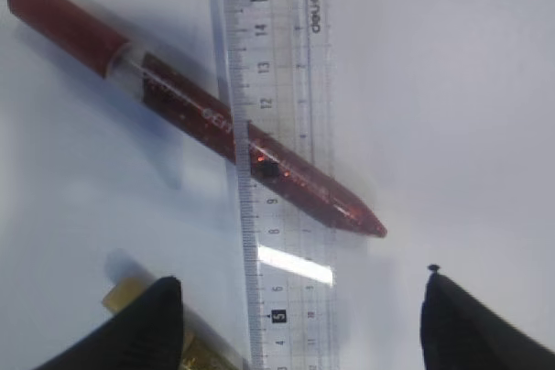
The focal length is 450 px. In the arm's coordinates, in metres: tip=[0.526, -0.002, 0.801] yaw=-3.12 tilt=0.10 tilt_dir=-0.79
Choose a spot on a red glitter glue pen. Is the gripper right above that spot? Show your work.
Red glitter glue pen: pixel (84, 37)
Going straight down, the gripper lands at: (306, 259)
Offset right in the picture ≈ -0.062 m
Offset up in the picture ≈ 0.069 m
Picture right, in the arm's axes = (cos(yaw), sin(yaw)) = (cos(-3.12), sin(-3.12)) = (-1.000, -0.022)
Picture up, in the arm's axes = (-sin(yaw), cos(yaw)) = (0.022, -1.000)
Move = offset right × picture right + offset up × picture up = -0.062 × (-1.000, -0.022) + 0.069 × (0.022, -1.000) = (0.064, -0.068) m
Target = tip + move = (0.526, -0.002) + (0.064, -0.068) = (0.590, -0.070) m
Distance to move = √(0.064² + (-0.068)²) = 0.093 m
Lined up (within 0.02 m)? 0.093 ≥ 0.02, so no
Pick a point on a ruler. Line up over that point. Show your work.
Ruler: pixel (276, 23)
Going straight down, the gripper lands at: (306, 259)
Offset right in the picture ≈ -0.010 m
Offset up in the picture ≈ 0.073 m
Picture right, in the arm's axes = (cos(yaw), sin(yaw)) = (cos(-3.12), sin(-3.12)) = (-1.000, -0.022)
Picture up, in the arm's axes = (-sin(yaw), cos(yaw)) = (0.022, -1.000)
Move = offset right × picture right + offset up × picture up = -0.010 × (-1.000, -0.022) + 0.073 × (0.022, -1.000) = (0.012, -0.073) m
Target = tip + move = (0.526, -0.002) + (0.012, -0.073) = (0.538, -0.075) m
Distance to move = √(0.012² + (-0.073)²) = 0.074 m
Lined up to begin with (within 0.02 m)? 0.074 ≥ 0.02, so no
